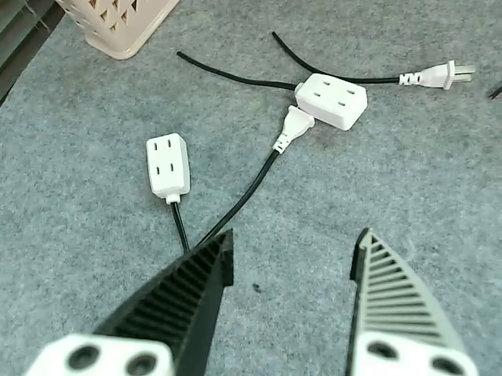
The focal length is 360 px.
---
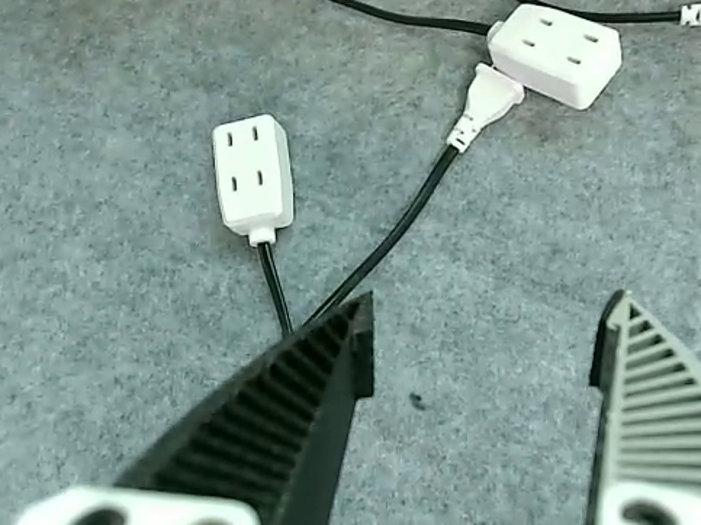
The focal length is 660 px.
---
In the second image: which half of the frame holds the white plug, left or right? Right.
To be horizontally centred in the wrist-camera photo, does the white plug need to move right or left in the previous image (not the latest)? Left.
